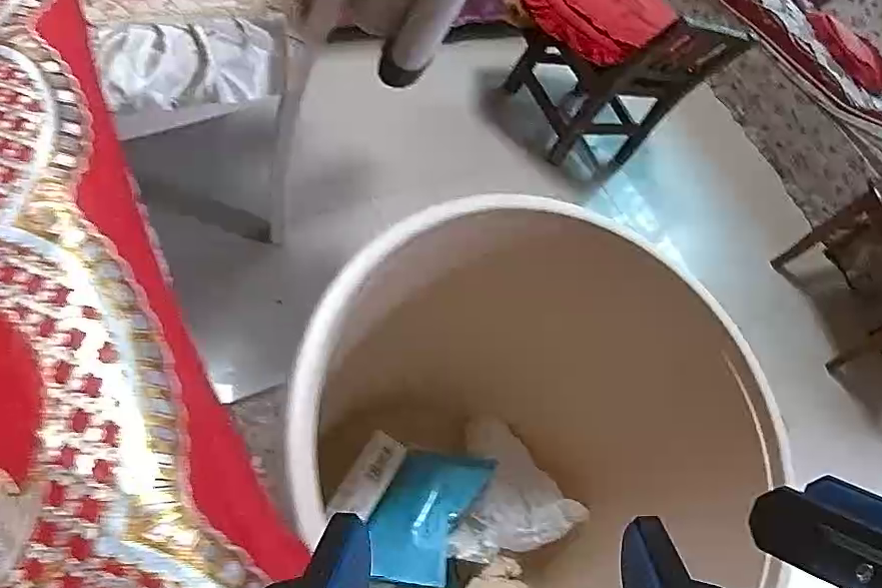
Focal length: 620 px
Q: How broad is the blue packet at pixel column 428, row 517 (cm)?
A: My estimate is 5.9 cm.
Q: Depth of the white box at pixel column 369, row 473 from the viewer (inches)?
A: It's 16.9 in away.
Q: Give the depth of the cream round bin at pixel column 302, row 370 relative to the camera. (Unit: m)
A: Around 0.220 m.
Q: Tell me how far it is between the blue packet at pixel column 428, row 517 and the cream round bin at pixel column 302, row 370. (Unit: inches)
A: Roughly 9.2 in in a straight line.
